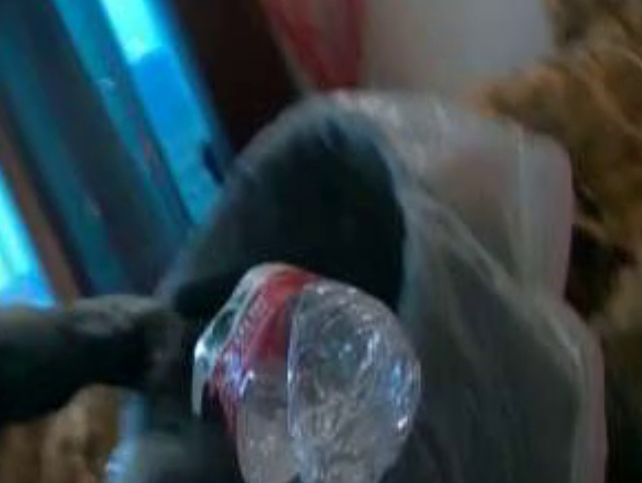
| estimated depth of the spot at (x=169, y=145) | 286 centimeters |
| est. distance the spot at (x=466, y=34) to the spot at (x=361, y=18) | 37 centimeters |
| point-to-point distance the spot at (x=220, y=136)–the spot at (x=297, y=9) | 43 centimeters |
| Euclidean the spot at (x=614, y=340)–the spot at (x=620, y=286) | 9 centimeters |
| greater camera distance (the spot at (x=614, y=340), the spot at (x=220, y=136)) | the spot at (x=220, y=136) |
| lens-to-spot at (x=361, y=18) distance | 246 centimeters |
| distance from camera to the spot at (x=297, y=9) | 248 centimeters |
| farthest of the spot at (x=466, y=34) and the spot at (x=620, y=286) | the spot at (x=466, y=34) |
